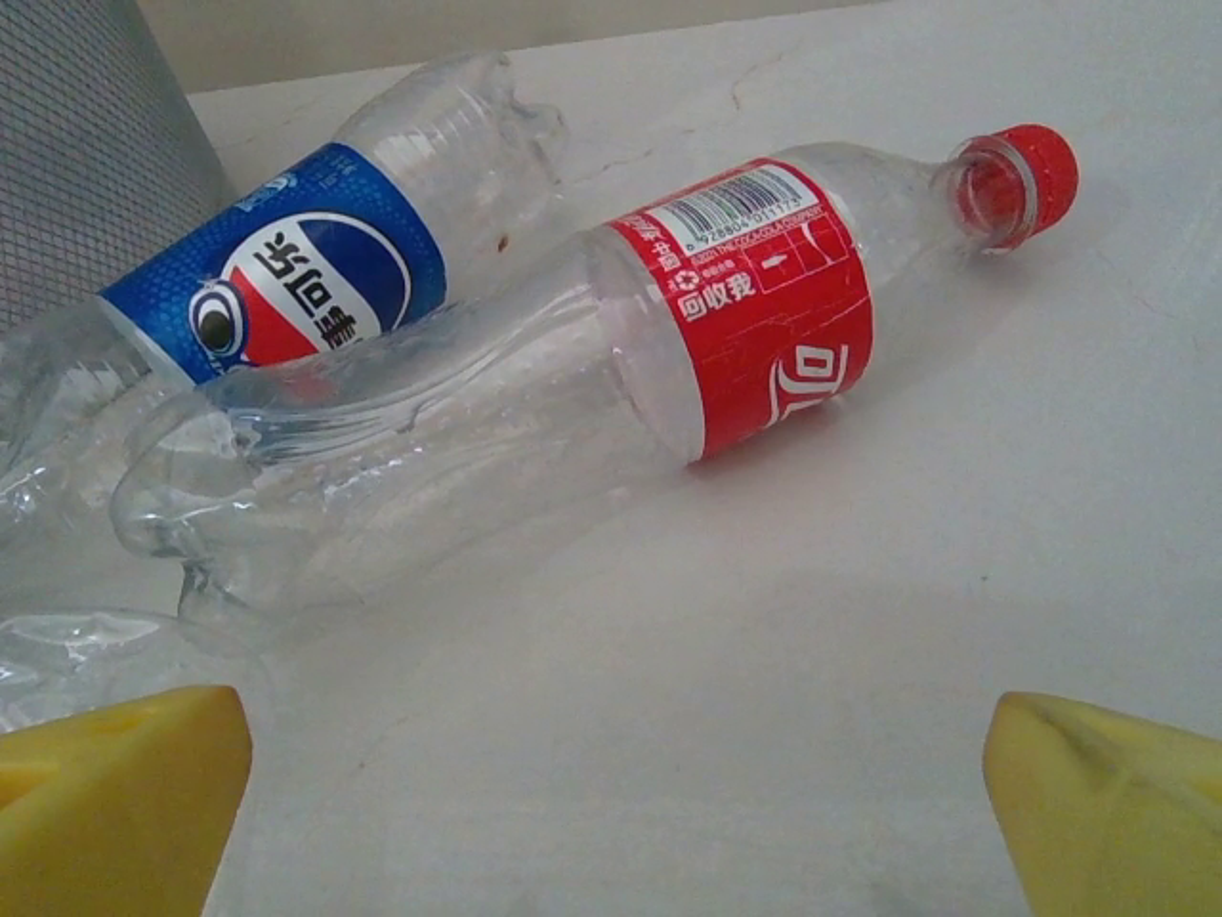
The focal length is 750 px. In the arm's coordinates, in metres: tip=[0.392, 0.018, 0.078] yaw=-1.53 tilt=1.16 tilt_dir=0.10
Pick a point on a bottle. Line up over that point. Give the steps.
Bottle: at (728, 306)
Where the gripper would land: (661, 843)
Gap right in the picture ~ 0.022 m
Gap up in the picture ~ 0.090 m
Picture right, in the arm's axes = (cos(yaw), sin(yaw)) = (cos(-1.53), sin(-1.53)) = (0.041, -0.999)
Picture up, in the arm's axes = (-sin(yaw), cos(yaw)) = (0.999, 0.041)
Move = gap right * picture right + gap up * picture up = 0.022 * (0.041, -0.999) + 0.090 * (0.999, 0.041) = (0.091, -0.018) m
Goal = tip + move = (0.392, 0.018) + (0.091, -0.018) = (0.483, 0.000) m
Length of the move = sqrt(0.091**2 + (-0.018)**2) = 0.093 m
Lined up to begin with (within 0.02 m)? 0.093 >= 0.02, so no
